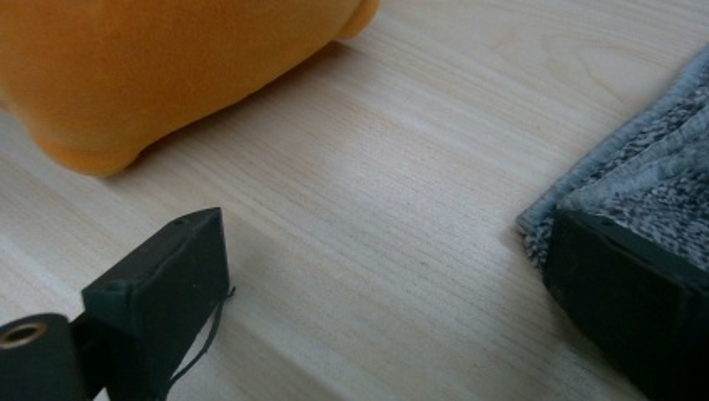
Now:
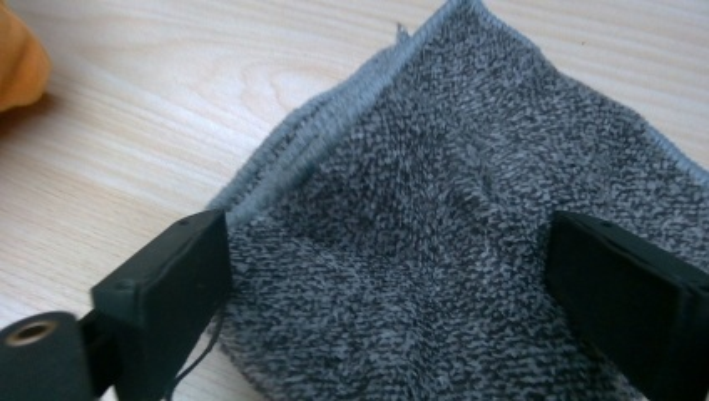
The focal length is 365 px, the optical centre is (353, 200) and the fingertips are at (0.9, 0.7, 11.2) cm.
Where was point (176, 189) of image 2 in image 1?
[495, 146]
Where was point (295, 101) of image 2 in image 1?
[610, 78]
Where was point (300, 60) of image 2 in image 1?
[605, 38]
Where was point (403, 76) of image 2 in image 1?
out of view
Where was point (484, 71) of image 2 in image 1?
out of view
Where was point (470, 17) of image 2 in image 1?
out of view
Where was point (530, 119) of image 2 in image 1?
out of view
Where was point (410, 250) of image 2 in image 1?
out of view
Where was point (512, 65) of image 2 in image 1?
out of view
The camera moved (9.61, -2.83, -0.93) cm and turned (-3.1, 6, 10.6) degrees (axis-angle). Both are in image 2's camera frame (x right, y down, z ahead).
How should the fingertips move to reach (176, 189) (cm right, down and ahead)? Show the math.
In image 1: (495, 146)
Lens distortion: small
Corrected for the turn = (495, 146) rotated by (3.1, -6, -10.6) degrees = (440, 107)
Parallax in x = 440 - 176 = 264 px
Pixels from centre = 440 - 353 = 87 px
Depth = (focal length · move right - pixels from centre · move ahead) / parallax = (365 · 9.61 - 87 · (-0.93)) / 264 = (3507.65 - (-80.91)) / 264 = 3588.56 / 264 = 13.6 cm
Right of the camera = (x - centre x) · depth / focal length = (176 - 353) · 13.6 / 365 = -6.6 cm
Down from the camera = (y - centre y) · depth / focal length = (189 - 200) · 13.6 / 365 = -0.4 cm
From the fingertips = (right, down, depth) - fingertips = (-6.6, -0.4, 13.6) - (0.9, 0.7, 11.2) = (-7.5, -1.1, 2.4) cm
Would the fingertips close on that exact spot? no
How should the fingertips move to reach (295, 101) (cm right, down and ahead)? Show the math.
In image 1: (610, 78)
Lens distortion: small
Corrected for the turn = (610, 78) rotated by (3.1, -6, -10.6) degrees = (535, 24)
Parallax in x = 535 - 295 = 240 px
Pixels from centre = 535 - 353 = 182 px
Depth = (focal length · move right - pixels from centre · move ahead) / parallax = (365 · 9.61 - 182 · (-0.93)) / 240 = (3507.65 - (-169.26)) / 240 = 3676.91 / 240 = 15.3 cm
Right of the camera = (x - centre x) · depth / focal length = (295 - 353) · 15.3 / 365 = -2.4 cm
Down from the camera = (y - centre y) · depth / focal length = (101 - 200) · 15.3 / 365 = -4.1 cm
From the fingertips = (right, down, depth) - fingertips = (-2.4, -4.1, 15.3) - (0.9, 0.7, 11.2) = (-3.3, -4.8, 4.1) cm
Would the fingertips close on that exact spot? no
